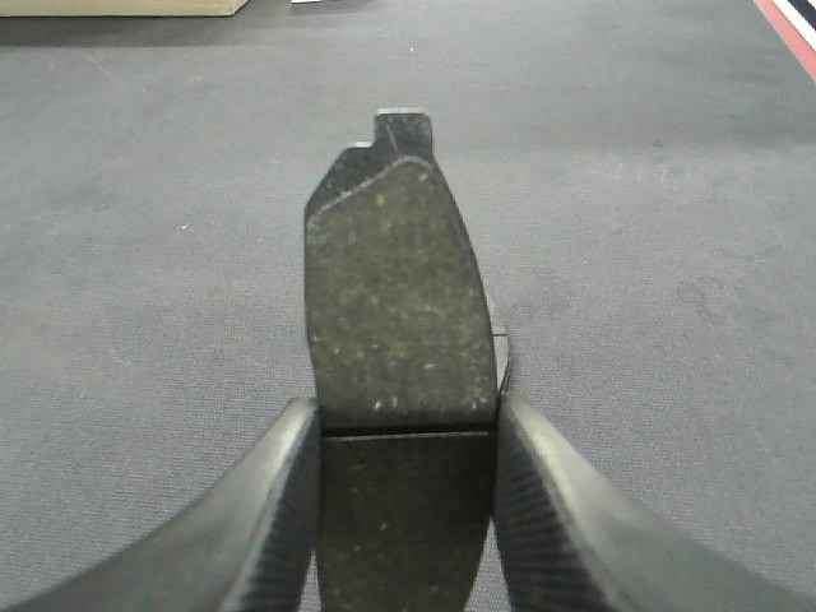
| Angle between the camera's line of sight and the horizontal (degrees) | 43 |
